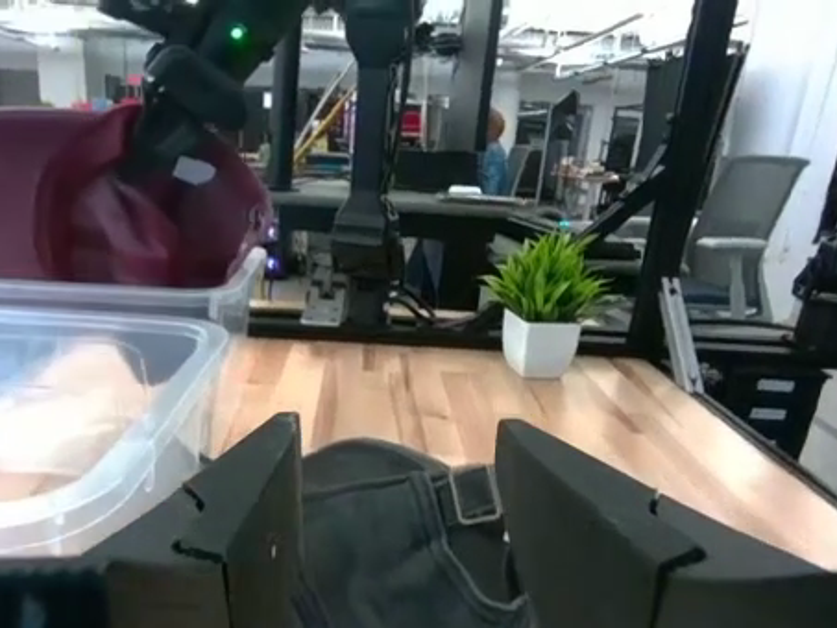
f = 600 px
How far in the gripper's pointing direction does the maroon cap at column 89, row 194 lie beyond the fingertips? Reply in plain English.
Along the tool axis, the maroon cap at column 89, row 194 sits beyond the tool tip by 37.3 cm.

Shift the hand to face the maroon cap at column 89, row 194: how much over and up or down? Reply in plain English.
To face the maroon cap at column 89, row 194 head-on, the hand should translate 21.4 cm left and 0.2 cm up.

